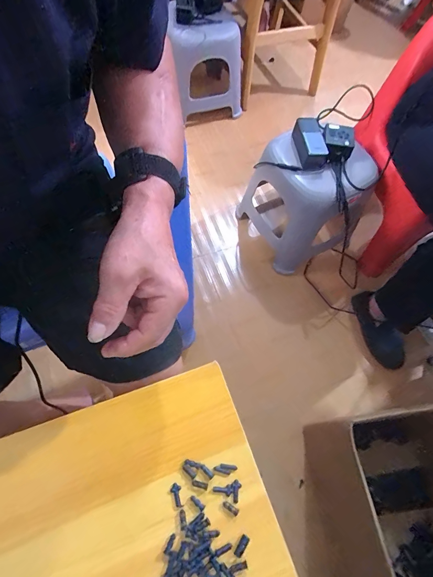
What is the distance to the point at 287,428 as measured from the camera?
0.845 metres

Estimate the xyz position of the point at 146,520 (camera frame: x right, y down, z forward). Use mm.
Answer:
(-68, 227, 310)

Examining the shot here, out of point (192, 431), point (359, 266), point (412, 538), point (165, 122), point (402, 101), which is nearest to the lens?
point (165, 122)

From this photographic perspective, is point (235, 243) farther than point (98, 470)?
Yes

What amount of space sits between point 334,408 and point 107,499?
27.85 inches

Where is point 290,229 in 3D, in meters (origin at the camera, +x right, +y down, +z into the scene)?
(0.214, -0.170, 0.916)

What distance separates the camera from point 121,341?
0.877 feet

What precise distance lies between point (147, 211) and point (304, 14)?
176.8cm

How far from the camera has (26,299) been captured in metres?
0.503

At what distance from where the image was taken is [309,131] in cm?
84.0

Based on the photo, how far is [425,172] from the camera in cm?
85.9

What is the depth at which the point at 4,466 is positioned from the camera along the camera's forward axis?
1.098ft

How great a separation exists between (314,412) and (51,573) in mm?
722

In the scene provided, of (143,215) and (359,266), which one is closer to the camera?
(143,215)

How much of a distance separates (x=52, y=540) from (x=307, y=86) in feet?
6.128

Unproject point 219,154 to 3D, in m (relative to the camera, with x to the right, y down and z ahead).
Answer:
(0.015, -0.574, 1.354)

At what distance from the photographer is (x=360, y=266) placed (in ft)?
3.494

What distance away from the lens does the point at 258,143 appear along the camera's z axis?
1.393m

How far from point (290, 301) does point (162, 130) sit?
757 mm

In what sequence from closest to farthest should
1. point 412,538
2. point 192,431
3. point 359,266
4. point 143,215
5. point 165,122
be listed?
1. point 143,215
2. point 165,122
3. point 192,431
4. point 412,538
5. point 359,266

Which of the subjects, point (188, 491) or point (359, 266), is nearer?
point (188, 491)

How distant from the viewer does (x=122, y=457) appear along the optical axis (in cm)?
33.8

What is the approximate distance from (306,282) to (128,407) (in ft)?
2.539
